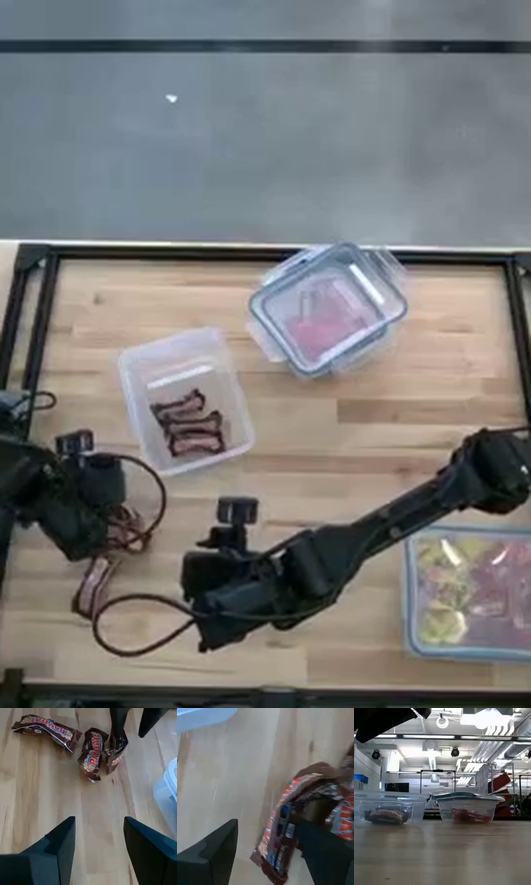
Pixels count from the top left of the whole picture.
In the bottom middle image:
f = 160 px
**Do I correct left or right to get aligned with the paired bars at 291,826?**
My answer: right.

